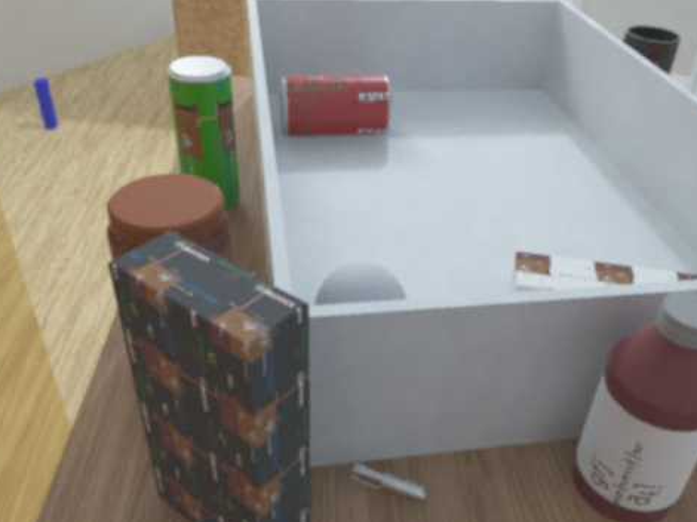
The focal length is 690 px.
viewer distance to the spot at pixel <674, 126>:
65 centimetres.
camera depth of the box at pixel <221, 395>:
30 centimetres.
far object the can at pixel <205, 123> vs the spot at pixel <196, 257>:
The can at pixel <205, 123>.
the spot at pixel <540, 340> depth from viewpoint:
39 centimetres.
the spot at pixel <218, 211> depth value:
44 centimetres.
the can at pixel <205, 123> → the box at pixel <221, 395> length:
36 centimetres.
